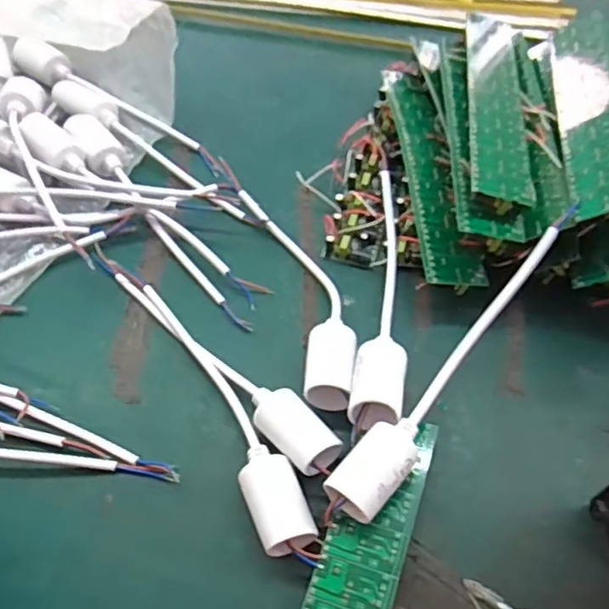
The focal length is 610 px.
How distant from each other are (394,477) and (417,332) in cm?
11.5

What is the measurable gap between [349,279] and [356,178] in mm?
86

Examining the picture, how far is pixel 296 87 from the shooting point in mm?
520

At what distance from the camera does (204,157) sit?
1.537 feet

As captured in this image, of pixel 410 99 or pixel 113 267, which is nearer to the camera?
pixel 113 267

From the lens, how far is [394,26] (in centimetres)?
57.8

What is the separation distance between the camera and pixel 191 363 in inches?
14.33

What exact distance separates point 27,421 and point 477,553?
0.819 feet

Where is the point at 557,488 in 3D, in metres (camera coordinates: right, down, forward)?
(0.134, 0.097, 0.319)

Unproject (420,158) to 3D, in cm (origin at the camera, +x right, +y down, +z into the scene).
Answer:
(8.0, -10.0, 42.2)

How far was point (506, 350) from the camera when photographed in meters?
0.37

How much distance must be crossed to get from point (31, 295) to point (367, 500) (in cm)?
25.3

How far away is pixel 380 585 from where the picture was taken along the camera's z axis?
0.920ft

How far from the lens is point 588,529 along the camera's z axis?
1.012ft

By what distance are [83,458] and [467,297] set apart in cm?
24.5

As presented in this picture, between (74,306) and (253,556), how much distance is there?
194 mm

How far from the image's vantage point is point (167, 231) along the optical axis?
415 mm

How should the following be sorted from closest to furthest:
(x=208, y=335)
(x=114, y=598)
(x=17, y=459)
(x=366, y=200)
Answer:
(x=114, y=598) → (x=17, y=459) → (x=208, y=335) → (x=366, y=200)

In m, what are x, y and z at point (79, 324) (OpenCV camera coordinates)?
(-0.139, 0.012, 0.380)

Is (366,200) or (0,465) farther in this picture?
(366,200)

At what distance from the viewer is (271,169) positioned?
0.47 meters

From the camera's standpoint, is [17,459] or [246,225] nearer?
[17,459]

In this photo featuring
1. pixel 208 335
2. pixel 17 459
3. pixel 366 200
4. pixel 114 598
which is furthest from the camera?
pixel 366 200
